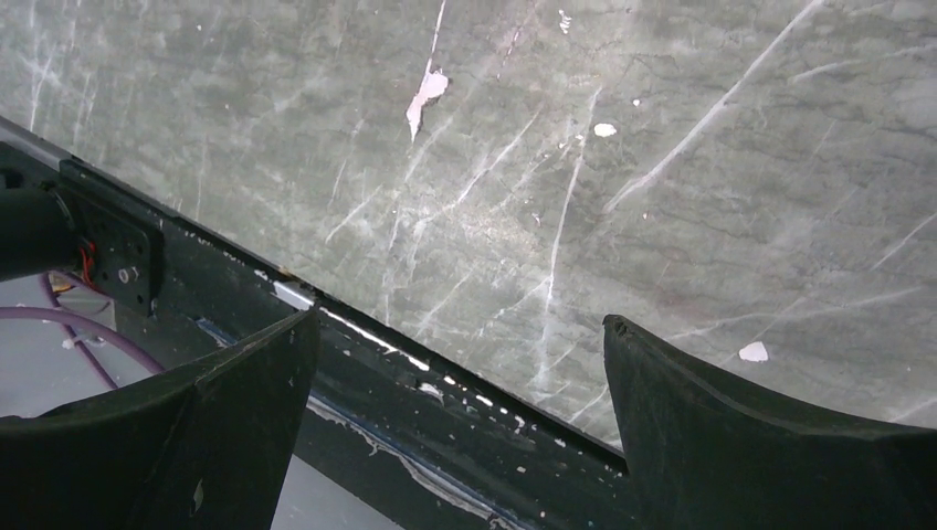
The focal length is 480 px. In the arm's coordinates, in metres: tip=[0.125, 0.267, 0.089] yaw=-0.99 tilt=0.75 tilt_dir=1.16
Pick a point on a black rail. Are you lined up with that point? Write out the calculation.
Black rail: at (366, 366)
Going straight down, the gripper lands at: (544, 263)
Error right in the picture ≈ -0.103 m
Error up in the picture ≈ -0.073 m
Picture right, in the arm's axes = (cos(yaw), sin(yaw)) = (cos(-0.99), sin(-0.99)) = (0.549, -0.836)
Picture up, in the arm's axes = (-sin(yaw), cos(yaw)) = (0.836, 0.549)
Move = error right × picture right + error up × picture up = -0.103 × (0.549, -0.836) + (-0.073) × (0.836, 0.549) = (-0.118, 0.046) m
Goal = tip + move = (0.125, 0.267) + (-0.118, 0.046) = (0.007, 0.313) m
Length of the move = √((-0.118)² + 0.046²) = 0.127 m
Lined up (within 0.02 m)? 0.127 ≥ 0.02, so no
